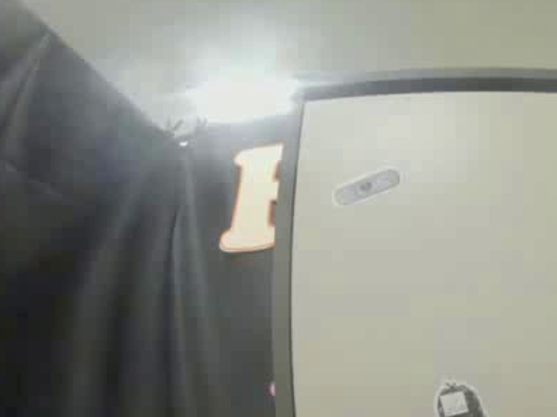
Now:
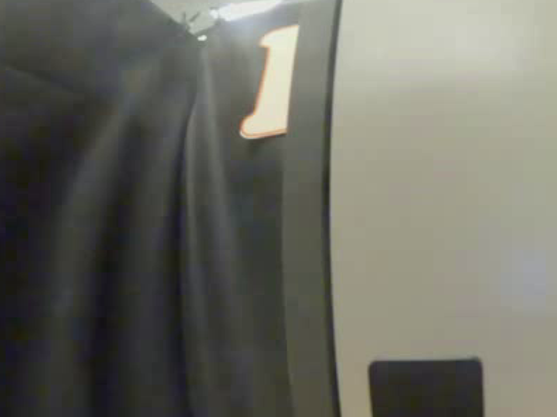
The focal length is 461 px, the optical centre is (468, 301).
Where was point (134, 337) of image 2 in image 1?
[135, 405]
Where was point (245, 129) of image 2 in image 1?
[223, 243]
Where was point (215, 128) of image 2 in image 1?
[199, 233]
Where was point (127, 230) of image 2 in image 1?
[128, 317]
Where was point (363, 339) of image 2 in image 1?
out of view
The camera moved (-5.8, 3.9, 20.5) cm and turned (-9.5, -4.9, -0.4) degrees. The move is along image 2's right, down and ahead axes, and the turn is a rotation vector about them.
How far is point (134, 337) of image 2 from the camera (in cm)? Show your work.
In image 1: (135, 405)
Lens distortion: too large to triangulate
Depth by eye ≈ 61.9 cm
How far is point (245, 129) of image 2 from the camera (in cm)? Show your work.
In image 1: (223, 243)
Lens distortion: too large to triangulate
Depth by eye ≈ 70.9 cm
